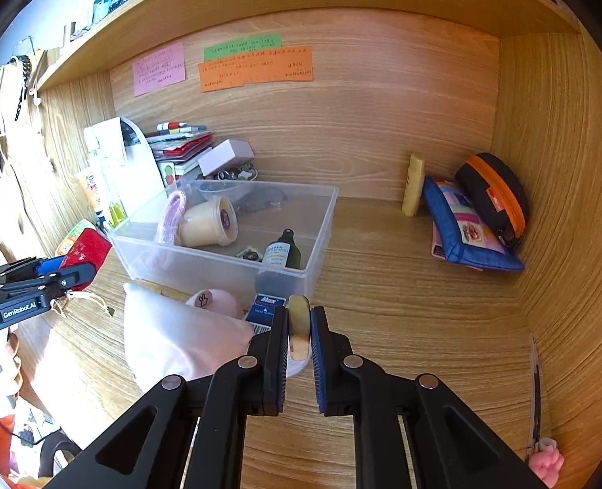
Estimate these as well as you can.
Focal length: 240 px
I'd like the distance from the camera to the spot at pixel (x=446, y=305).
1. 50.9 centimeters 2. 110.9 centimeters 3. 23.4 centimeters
3
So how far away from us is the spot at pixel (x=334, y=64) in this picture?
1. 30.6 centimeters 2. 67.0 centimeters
1
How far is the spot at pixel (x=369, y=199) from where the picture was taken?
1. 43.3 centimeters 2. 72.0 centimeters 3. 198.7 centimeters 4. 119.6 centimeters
1
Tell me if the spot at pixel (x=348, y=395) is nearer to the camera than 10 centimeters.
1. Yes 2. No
1
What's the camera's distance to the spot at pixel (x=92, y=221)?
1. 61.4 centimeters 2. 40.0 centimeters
2
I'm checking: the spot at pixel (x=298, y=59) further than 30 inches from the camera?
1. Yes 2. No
2
